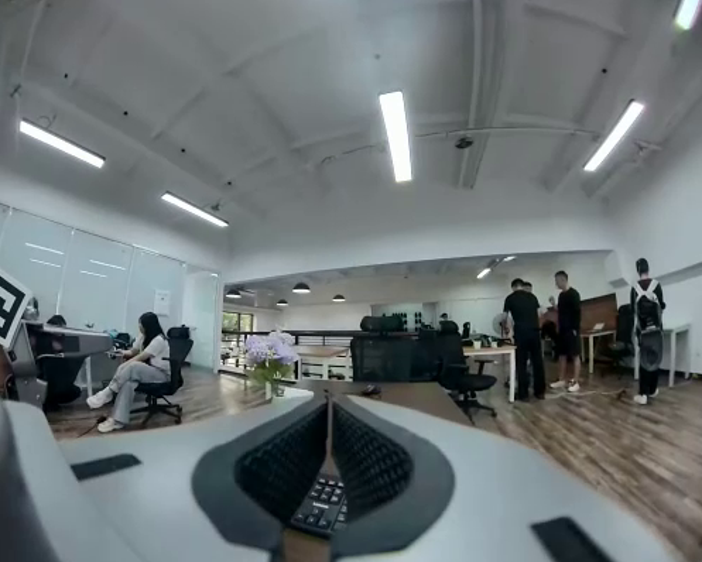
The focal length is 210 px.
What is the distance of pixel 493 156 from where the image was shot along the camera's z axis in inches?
104.61

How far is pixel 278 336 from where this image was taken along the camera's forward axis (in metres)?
0.555

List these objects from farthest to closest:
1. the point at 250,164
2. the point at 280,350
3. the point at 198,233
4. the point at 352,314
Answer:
the point at 352,314 > the point at 198,233 > the point at 250,164 > the point at 280,350

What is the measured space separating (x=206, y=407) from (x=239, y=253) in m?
3.475

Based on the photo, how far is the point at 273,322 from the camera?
6.227m

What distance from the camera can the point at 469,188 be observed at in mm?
3281

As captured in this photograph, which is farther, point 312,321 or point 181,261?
point 312,321

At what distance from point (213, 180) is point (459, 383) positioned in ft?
15.469

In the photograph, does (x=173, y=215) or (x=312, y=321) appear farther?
(x=312, y=321)

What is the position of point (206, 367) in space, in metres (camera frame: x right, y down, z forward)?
(-3.087, 1.877, 3.769)

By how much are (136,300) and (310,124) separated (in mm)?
3820

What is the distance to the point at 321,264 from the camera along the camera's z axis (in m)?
3.832

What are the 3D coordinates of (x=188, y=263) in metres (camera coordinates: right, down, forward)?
(-3.208, -0.386, 3.527)

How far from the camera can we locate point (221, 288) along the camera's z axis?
424.4cm

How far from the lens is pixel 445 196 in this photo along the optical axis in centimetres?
340.4

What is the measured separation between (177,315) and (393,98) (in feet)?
14.574

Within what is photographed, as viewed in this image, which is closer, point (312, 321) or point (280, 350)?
point (280, 350)

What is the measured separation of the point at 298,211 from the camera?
4.268m

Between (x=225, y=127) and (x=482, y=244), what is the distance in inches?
161.92

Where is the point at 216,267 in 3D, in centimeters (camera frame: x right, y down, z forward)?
(-297.2, -32.5, 418.9)

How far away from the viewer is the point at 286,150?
284.8 cm

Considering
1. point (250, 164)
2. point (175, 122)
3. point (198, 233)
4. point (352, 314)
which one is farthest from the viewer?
point (352, 314)

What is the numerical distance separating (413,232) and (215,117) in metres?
3.373
